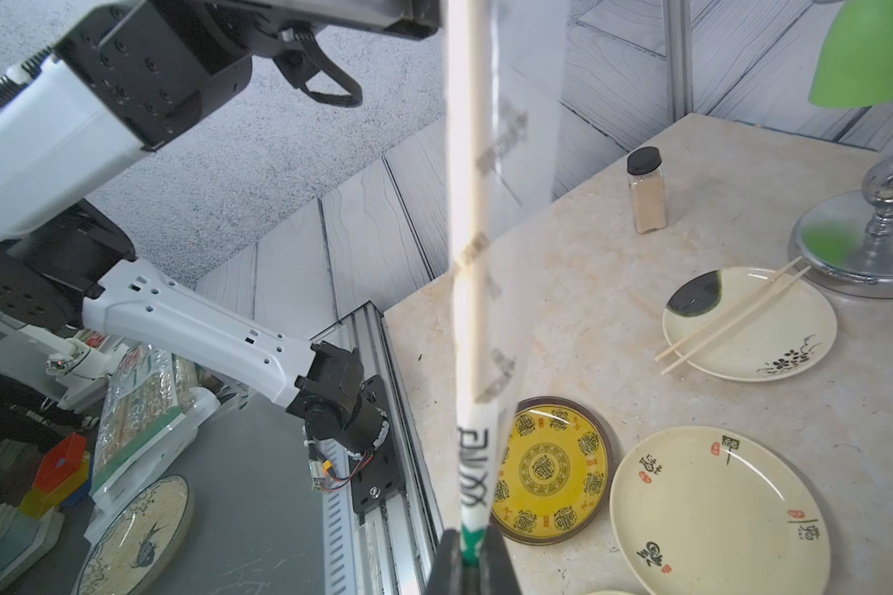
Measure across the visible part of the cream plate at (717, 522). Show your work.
True size: about 14.7 cm
Edge pixels: (649, 590), (792, 472)
Size in the image = sqrt((792 - 649)^2 + (590 - 472)^2) = 185 px
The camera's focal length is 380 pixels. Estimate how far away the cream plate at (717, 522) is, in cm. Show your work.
Depth = focal length * true size / size in the image = 380 * 14.7 / 185 = 30.2 cm
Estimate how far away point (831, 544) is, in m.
0.280
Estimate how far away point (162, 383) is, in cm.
65.4
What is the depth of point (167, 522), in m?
0.564
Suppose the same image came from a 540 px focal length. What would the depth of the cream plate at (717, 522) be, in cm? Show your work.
Depth = focal length * true size / size in the image = 540 * 14.7 / 185 = 42.9 cm
